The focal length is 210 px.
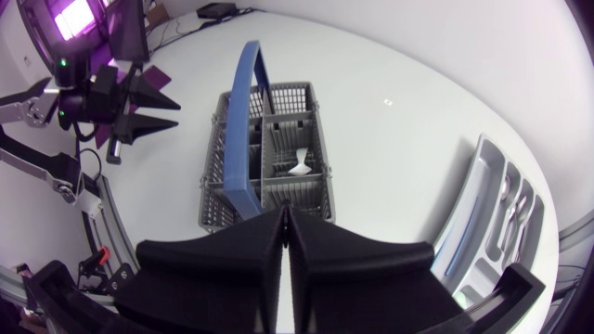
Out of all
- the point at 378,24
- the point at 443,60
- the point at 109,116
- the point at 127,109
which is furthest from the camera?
the point at 378,24

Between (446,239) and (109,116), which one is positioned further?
(446,239)

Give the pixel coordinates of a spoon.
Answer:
[299,165]

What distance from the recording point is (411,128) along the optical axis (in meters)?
0.395

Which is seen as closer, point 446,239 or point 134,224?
point 446,239

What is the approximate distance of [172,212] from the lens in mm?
347

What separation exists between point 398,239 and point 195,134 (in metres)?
0.455

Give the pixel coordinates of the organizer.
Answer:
(483, 189)

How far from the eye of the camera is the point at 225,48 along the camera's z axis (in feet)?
2.125

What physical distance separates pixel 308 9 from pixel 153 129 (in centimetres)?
74.0

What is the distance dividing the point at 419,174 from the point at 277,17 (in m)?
0.816

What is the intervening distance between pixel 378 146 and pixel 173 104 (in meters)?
0.365

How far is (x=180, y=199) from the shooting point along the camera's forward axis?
0.360 metres

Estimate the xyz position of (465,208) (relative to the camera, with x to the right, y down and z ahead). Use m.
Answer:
(0.336, 0.099, 0.287)

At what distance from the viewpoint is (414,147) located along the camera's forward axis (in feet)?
1.211

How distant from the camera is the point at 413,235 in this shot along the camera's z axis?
0.284 m

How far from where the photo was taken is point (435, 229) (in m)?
0.281

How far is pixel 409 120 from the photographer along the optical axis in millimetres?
407

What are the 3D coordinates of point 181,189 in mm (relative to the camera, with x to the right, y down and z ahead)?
(-209, 65, 371)
